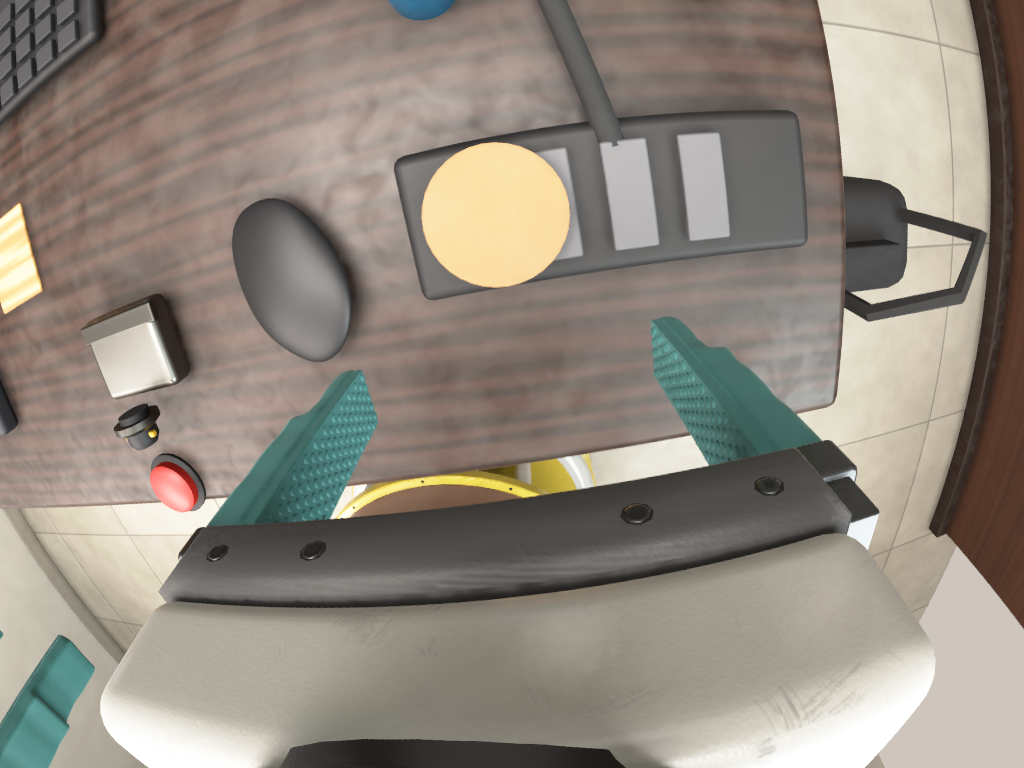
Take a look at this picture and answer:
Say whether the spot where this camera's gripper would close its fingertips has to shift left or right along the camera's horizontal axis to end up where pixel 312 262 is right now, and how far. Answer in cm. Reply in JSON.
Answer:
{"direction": "left", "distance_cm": 13.6}

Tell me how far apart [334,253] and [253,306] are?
8.0 centimetres

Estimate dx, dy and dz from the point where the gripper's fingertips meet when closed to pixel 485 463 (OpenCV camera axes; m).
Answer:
(-0.021, 0.071, 0.224)

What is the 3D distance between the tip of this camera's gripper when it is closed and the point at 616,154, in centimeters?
17.3

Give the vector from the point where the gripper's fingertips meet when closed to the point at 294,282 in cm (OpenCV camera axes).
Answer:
(-15.1, -6.7, 13.2)

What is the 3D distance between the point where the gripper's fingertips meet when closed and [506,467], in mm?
899

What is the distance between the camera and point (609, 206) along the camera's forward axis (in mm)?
287

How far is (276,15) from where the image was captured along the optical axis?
0.848 ft

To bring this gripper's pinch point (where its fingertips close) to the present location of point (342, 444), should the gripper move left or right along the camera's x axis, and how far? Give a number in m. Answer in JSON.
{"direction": "left", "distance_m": 0.055}

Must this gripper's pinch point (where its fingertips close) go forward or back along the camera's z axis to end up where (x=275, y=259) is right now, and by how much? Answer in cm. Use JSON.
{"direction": "forward", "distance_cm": 12.7}

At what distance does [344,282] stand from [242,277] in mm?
87

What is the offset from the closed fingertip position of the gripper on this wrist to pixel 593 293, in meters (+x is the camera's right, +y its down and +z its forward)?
(0.060, -0.061, 0.162)

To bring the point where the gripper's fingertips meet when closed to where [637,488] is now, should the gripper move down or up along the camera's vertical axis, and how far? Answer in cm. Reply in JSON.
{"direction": "down", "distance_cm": 2.0}

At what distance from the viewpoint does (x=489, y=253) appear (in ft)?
0.96

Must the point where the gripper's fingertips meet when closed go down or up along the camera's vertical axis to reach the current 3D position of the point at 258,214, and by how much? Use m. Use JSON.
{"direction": "up", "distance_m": 0.117}

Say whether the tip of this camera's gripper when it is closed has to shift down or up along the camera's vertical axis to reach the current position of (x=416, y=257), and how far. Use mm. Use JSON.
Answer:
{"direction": "up", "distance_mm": 78}

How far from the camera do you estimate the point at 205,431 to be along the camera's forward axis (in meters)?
0.40

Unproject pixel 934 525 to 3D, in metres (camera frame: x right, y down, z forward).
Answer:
(1.700, 0.569, 1.409)

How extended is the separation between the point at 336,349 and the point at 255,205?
125 mm

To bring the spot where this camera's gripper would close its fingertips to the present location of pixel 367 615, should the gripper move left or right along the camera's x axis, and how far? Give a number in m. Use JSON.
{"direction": "left", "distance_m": 0.017}
